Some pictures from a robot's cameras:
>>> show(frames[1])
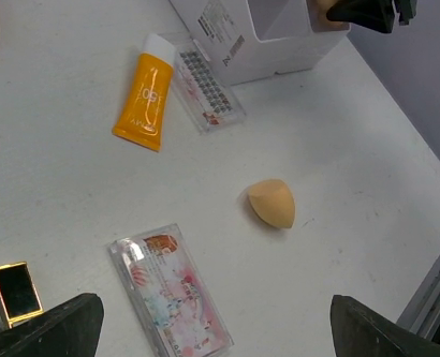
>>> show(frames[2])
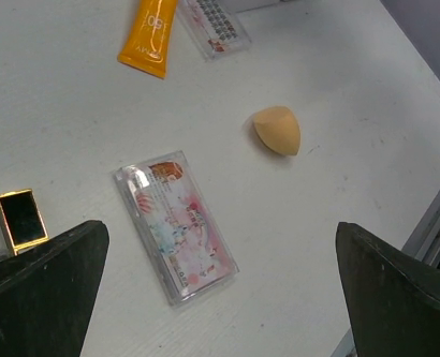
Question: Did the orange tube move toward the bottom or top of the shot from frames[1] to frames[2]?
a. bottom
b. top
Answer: b

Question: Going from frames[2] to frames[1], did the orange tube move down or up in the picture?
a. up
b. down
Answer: b

